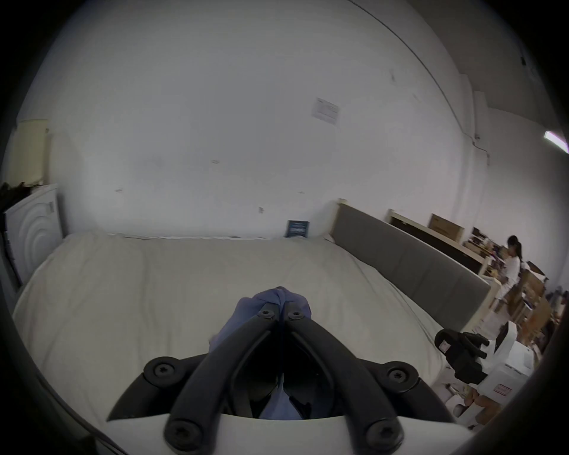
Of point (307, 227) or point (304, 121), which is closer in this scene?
point (304, 121)

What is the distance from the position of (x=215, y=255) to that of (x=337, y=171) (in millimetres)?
1059

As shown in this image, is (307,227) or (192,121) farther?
(307,227)

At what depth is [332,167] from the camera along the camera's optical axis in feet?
3.98

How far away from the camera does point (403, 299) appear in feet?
2.11

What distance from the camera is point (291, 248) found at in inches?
42.16

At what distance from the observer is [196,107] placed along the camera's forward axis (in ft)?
2.38

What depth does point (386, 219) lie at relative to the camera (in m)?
1.71

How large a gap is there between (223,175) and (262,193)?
284mm

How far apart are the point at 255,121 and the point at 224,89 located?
0.29 meters

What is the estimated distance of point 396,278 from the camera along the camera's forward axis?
74.2 centimetres

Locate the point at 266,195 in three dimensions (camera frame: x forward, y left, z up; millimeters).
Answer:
(1114, 121, 222)

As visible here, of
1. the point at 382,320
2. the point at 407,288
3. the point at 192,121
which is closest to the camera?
the point at 382,320

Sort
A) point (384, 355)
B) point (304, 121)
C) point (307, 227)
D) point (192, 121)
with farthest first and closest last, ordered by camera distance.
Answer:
1. point (307, 227)
2. point (304, 121)
3. point (192, 121)
4. point (384, 355)

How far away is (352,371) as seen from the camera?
0.145 feet

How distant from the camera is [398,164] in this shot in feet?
4.84

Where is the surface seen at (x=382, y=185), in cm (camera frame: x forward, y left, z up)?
(149.3, -99.0, 43.6)

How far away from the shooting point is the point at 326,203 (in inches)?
52.02

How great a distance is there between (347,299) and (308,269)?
0.26 m

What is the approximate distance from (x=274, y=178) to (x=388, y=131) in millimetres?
1261

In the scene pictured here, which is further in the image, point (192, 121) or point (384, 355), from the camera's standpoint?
point (192, 121)

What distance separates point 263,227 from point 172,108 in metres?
1.01

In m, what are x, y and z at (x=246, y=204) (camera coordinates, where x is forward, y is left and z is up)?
(1.084, 0.254, 0.155)
